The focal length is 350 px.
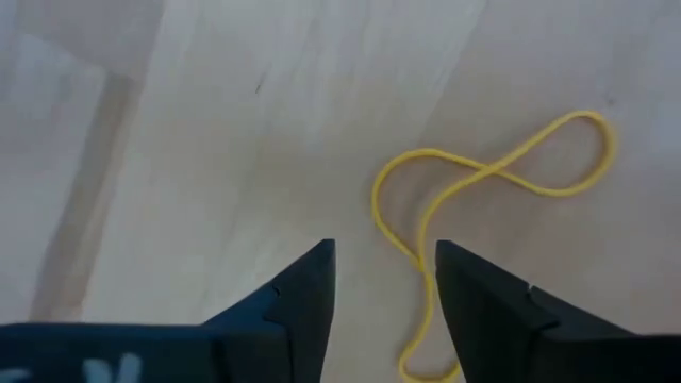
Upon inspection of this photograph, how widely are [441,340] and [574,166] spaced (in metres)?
0.080

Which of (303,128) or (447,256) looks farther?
(303,128)

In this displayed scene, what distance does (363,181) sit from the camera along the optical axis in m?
0.122

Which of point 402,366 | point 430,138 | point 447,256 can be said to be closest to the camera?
point 447,256

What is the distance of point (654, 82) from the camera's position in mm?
107

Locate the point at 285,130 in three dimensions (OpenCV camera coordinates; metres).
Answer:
(-0.020, -0.022, 0.119)

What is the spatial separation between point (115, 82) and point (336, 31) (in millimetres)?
79

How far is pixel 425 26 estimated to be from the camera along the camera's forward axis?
0.353 feet

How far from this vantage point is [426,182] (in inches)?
4.72

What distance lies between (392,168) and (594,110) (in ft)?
0.221

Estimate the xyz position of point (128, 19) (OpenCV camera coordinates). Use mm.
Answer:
(-72, -59, 114)

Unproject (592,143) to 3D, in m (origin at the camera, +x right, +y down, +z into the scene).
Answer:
(0.082, -0.017, 0.113)

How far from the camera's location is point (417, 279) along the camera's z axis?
12.9 centimetres

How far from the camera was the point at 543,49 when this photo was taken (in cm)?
10.7

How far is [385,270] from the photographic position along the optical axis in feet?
0.425

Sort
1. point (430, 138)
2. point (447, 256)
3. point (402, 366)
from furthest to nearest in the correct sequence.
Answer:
point (402, 366), point (430, 138), point (447, 256)

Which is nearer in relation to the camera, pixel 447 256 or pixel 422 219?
pixel 447 256

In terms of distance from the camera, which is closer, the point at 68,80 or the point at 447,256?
the point at 447,256

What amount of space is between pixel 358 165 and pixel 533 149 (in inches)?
2.32

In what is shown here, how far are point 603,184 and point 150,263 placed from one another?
0.169m

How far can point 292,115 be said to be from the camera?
11.8cm

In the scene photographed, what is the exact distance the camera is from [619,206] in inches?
4.60

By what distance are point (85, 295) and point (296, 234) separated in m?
0.095
